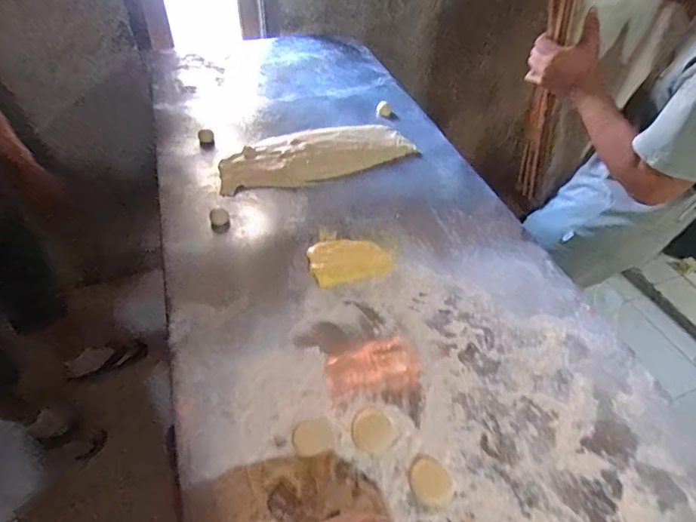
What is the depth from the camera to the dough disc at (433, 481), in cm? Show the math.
Edges: (429, 455), (430, 507)
Actual size parallel to the image plane ≈ 6.1 cm
Size in the image = √((430 - 429)² + (507 - 455)²) = 52 px
Focal length ≈ 450 px
Depth = focal length · actual size / size in the image = 450 · 6.1 / 52 = 52.8 cm
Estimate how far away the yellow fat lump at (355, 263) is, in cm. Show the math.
Edges: (309, 271), (390, 252)
Actual size parallel to the image plane ≈ 13.9 cm
Size in the image = √((390 - 309)² + (271 - 252)²) = 83 px
Depth = focal length · actual size / size in the image = 450 · 13.9 / 83 = 75.4 cm
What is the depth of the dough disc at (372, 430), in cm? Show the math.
Edges: (372, 406), (373, 454)
Actual size parallel to the image plane ≈ 6.0 cm
Size in the image = √((373 - 372)² + (454 - 406)²) = 48 px
Depth = focal length · actual size / size in the image = 450 · 6.0 / 48 = 56.2 cm
